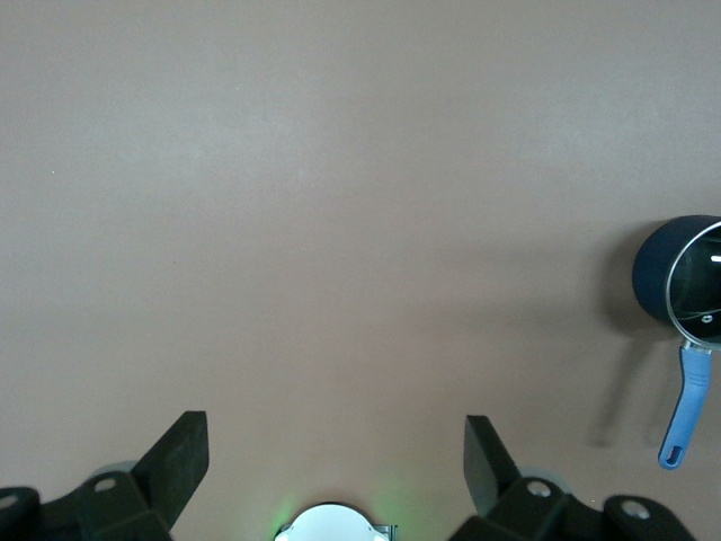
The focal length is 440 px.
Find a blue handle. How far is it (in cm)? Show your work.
Position in the image: (694, 357)
Edge pixels: (674, 468), (698, 347)
Span in pixels = sqrt((698 - 674)**2 + (468 - 347)**2) = 123 px
True span ~ 17.0 cm
Distance = focal length * true span / span in pixels = 440 * 17.0 / 123 = 60.8 cm
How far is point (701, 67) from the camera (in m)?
0.57
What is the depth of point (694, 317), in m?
0.62
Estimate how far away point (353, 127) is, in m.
0.59
